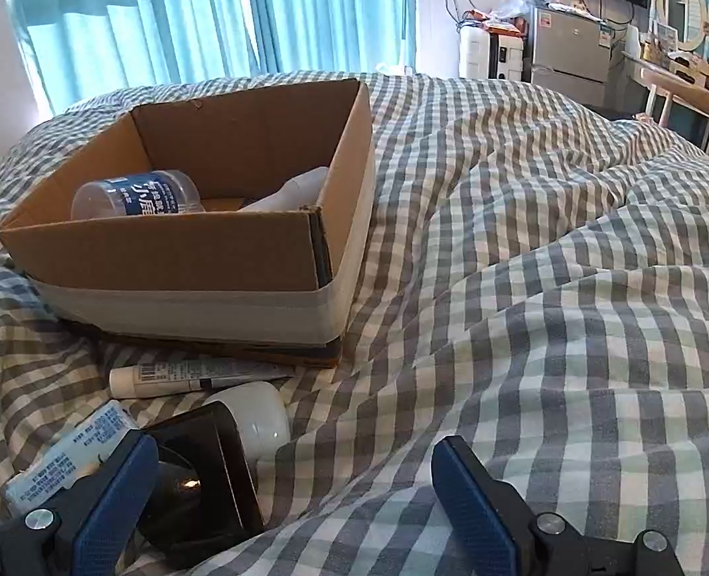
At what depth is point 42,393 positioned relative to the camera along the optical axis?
7.20 inches

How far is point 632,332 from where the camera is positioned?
0.150 metres

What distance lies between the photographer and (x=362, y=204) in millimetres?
268

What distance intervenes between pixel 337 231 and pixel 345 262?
1.12 inches

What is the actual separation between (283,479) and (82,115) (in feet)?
2.218

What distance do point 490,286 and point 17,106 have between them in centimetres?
107.4

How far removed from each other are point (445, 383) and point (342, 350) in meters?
0.080

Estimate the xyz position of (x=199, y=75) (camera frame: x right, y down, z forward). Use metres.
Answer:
(-0.645, -0.959, 1.547)

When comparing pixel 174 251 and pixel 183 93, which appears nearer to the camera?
pixel 174 251

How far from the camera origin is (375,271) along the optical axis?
300 mm

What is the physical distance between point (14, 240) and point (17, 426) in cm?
11.5

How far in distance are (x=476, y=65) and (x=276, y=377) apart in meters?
1.855

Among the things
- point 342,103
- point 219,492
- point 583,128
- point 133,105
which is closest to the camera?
point 219,492

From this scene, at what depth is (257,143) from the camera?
1.078ft

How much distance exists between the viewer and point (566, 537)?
0.213 ft

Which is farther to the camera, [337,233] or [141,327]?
[141,327]

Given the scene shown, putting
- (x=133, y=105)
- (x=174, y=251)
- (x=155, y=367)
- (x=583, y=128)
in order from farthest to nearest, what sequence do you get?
(x=133, y=105)
(x=583, y=128)
(x=155, y=367)
(x=174, y=251)

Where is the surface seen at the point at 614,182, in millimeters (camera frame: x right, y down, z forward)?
(270, -113, 351)

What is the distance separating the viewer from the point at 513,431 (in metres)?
0.141

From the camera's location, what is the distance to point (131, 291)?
201 millimetres

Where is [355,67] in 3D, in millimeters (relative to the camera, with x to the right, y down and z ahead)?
(45, -1306, 2177)

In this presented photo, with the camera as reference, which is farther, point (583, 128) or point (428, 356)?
point (583, 128)

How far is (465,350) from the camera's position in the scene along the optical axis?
18.9cm
